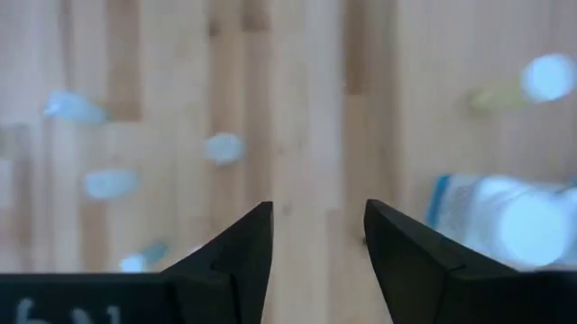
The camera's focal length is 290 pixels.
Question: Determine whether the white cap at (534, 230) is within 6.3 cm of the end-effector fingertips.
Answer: No.

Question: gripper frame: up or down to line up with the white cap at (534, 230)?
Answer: Down.

